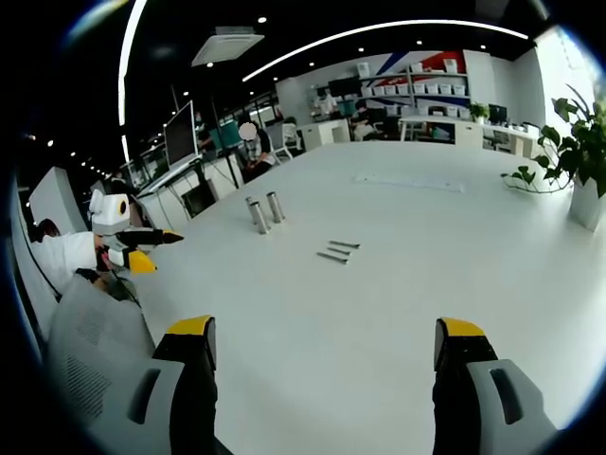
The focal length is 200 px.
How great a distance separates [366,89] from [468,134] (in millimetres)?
3400

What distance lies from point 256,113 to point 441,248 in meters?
6.01

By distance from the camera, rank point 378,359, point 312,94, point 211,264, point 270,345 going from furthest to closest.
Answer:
point 312,94 > point 211,264 > point 270,345 > point 378,359

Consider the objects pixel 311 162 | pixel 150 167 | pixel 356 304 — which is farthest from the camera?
pixel 150 167

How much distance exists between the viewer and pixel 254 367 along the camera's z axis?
0.17 metres

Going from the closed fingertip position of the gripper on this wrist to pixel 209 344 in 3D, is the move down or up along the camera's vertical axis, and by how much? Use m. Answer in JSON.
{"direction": "up", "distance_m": 0.020}

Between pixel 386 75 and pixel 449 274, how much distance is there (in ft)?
17.60

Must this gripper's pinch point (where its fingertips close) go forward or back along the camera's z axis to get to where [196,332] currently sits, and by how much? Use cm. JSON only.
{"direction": "back", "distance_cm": 6.7}

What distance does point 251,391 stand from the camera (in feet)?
0.48

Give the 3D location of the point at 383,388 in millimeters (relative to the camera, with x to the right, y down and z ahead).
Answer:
(60, 136, 129)

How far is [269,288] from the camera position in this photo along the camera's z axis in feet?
0.87

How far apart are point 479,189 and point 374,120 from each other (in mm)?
4506

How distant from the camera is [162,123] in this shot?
11.127ft

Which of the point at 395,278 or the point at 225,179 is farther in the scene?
the point at 225,179

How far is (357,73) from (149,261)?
5.70 m

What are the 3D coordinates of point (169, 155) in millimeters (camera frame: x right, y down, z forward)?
(-759, -395, 792)

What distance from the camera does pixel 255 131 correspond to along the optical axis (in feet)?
6.58

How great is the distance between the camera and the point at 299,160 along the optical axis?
35.11 inches

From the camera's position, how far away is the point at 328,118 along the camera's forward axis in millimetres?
3978

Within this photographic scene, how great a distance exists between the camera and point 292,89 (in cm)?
480.4

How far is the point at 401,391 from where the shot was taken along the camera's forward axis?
12.1cm

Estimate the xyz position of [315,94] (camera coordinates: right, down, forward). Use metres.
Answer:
(0.030, -3.855, 4.708)

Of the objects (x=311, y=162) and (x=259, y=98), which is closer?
(x=311, y=162)

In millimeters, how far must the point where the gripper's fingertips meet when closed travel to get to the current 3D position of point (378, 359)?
86

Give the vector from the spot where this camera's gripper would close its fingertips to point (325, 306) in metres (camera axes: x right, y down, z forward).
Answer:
(0.008, 0.025, 0.098)

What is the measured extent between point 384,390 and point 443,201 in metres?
0.36
